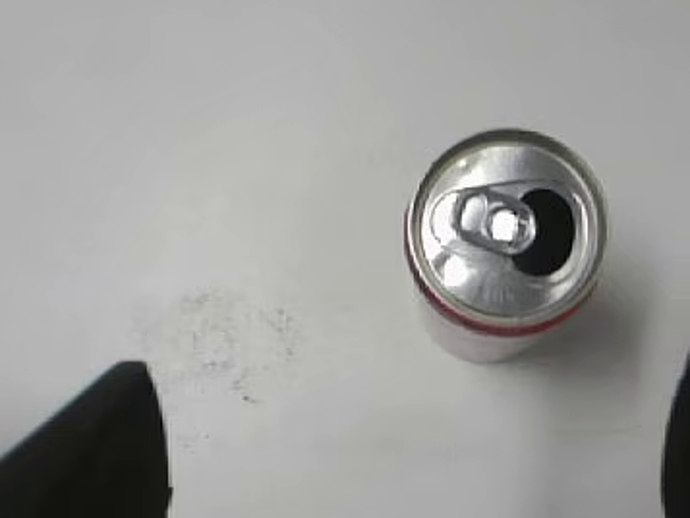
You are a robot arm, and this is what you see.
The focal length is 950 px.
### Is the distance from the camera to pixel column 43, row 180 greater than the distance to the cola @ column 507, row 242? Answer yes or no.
Yes

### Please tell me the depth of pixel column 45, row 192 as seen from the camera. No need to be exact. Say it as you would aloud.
Forty-one centimetres

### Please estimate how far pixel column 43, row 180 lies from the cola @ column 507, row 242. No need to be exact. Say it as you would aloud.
Twenty-four centimetres

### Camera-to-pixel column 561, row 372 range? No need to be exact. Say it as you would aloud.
Thirty-seven centimetres

